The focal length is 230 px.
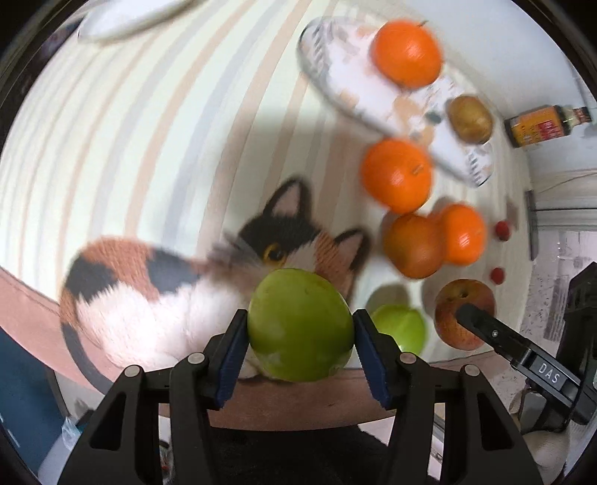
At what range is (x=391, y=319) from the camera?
0.513 feet

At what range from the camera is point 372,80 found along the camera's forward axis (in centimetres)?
17.9

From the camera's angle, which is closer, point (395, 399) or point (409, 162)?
point (395, 399)

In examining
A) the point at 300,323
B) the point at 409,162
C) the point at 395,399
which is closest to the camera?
the point at 395,399

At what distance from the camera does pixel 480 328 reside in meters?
0.12

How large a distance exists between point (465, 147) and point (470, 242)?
152 millimetres

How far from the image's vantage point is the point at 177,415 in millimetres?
44

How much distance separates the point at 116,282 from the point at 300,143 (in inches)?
7.26

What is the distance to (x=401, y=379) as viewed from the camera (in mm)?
64

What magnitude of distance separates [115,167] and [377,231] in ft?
0.75

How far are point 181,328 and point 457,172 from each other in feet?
1.03

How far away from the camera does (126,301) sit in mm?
138

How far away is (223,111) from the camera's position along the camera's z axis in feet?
0.50

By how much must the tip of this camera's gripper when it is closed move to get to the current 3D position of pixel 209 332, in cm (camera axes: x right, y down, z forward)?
(-6.8, 2.5, 2.7)

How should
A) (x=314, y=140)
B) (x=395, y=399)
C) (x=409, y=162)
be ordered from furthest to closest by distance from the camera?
(x=314, y=140), (x=409, y=162), (x=395, y=399)

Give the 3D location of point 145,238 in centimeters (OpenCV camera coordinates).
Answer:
(-11.4, -1.1, 14.2)

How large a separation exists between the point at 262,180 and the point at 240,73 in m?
0.11

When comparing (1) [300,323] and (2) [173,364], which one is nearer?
(1) [300,323]

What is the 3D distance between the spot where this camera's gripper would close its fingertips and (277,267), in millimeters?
49

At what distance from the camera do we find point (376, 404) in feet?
0.67

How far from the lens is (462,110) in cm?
17.6

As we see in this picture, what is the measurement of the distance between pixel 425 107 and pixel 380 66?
0.257 ft

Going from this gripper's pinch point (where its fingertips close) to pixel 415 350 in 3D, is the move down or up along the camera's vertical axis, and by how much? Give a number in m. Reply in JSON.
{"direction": "down", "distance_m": 0.042}

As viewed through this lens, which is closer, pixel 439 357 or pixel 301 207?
pixel 301 207

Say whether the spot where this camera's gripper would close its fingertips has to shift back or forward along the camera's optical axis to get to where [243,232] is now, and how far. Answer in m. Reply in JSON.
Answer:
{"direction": "forward", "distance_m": 0.032}

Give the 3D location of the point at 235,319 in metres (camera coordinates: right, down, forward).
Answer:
(-0.030, 0.030, 0.101)

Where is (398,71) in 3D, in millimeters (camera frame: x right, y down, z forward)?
(94, -173, 150)
